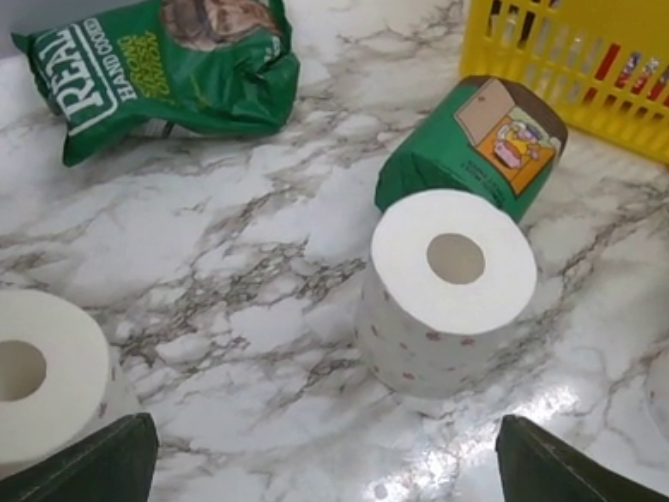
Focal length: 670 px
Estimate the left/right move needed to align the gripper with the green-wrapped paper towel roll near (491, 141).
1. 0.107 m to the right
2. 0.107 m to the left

1.

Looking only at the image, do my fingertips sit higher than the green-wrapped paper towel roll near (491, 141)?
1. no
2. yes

1.

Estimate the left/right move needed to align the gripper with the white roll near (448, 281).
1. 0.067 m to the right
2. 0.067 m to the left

1.

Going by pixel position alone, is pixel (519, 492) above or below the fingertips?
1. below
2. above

1.

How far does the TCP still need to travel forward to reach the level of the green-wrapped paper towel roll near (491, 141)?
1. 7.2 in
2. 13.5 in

2.

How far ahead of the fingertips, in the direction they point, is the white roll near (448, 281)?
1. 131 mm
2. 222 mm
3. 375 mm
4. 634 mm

2.

